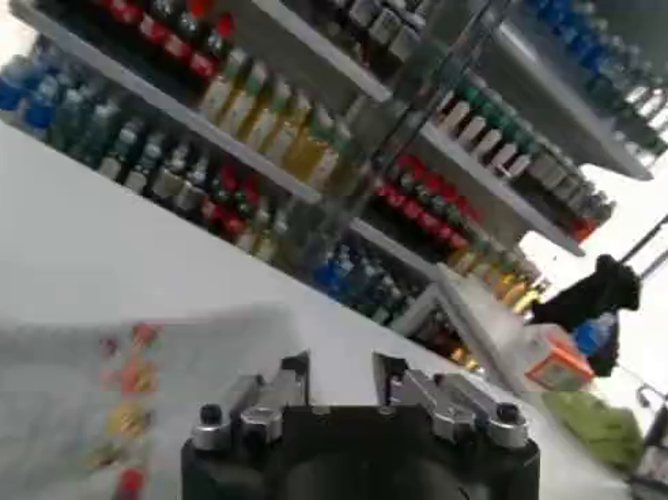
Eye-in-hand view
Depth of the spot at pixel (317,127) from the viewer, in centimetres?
129.3
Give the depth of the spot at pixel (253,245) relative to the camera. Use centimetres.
140.1
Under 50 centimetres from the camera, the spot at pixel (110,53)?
No.
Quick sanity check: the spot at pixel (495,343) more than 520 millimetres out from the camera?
Yes.
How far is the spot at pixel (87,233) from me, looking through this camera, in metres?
0.402
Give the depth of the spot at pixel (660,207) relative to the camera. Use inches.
97.0
